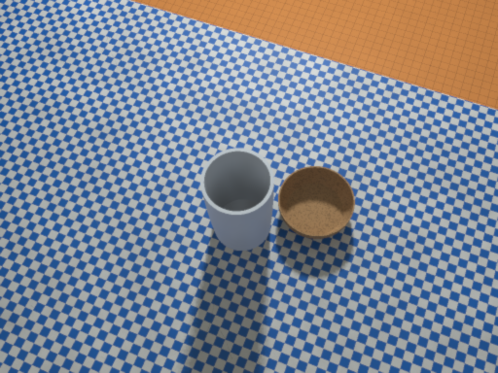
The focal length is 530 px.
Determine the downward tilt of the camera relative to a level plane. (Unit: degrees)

65

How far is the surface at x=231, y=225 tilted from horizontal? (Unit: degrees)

89

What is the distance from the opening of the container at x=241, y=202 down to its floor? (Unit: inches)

4.8

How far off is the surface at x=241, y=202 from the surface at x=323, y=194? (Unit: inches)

4.1

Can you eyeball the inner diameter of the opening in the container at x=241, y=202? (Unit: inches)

2.7

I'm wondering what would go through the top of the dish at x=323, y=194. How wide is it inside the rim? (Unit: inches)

3.5

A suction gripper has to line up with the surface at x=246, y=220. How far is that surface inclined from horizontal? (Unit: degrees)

90

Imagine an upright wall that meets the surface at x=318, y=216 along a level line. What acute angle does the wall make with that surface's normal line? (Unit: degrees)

0

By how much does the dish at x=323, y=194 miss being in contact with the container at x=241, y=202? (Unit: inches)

0.4

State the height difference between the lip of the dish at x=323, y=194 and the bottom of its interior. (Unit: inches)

1.1

